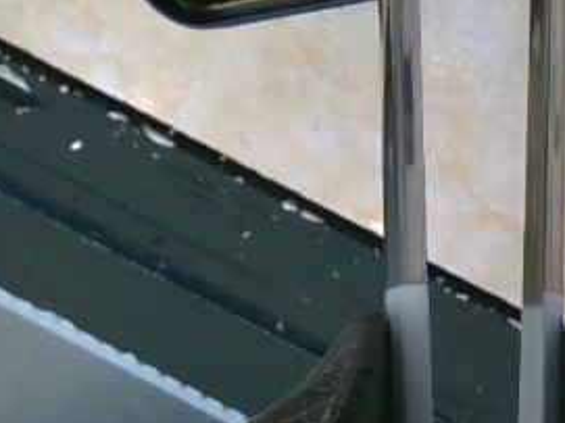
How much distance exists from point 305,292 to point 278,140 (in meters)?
0.067

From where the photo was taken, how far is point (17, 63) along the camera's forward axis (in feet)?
1.281

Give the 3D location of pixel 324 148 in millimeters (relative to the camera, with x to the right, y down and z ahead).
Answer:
(17, -23, 344)

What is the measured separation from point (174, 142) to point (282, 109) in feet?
0.173

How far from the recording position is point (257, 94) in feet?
1.136

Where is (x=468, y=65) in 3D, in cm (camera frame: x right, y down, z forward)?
(6.3, -5.0, 30.1)

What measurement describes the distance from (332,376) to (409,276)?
31 mm

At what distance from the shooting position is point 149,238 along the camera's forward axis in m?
0.403

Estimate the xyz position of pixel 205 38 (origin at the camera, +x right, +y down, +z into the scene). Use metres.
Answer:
(-0.026, -0.063, 0.345)

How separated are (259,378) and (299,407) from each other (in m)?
0.311

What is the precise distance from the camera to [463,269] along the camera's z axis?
13.44 inches

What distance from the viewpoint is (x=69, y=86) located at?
15.17 inches

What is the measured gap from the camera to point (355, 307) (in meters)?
0.371

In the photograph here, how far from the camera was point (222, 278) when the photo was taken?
1.299 ft

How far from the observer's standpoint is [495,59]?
296mm

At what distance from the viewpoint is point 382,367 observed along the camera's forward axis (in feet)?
0.386
